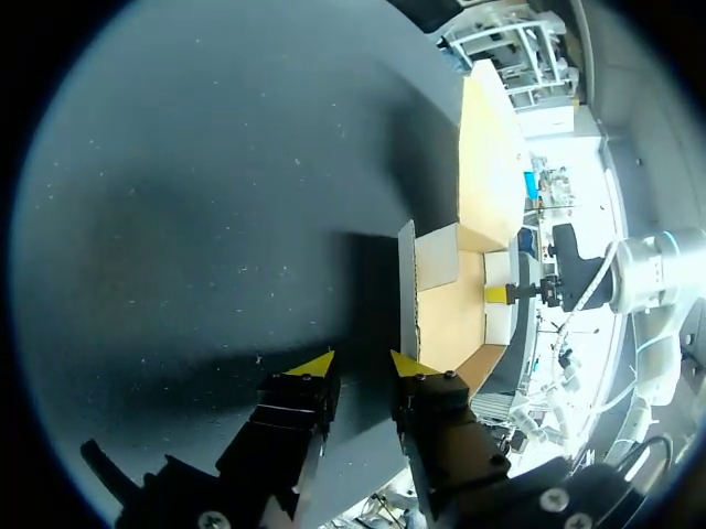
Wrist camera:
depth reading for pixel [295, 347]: 10.5cm.
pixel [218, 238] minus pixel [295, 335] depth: -2.4cm.
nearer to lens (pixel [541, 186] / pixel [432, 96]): Pixel [432, 96].
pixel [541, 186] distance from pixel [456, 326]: 482.5cm.
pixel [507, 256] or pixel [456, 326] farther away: Pixel [507, 256].
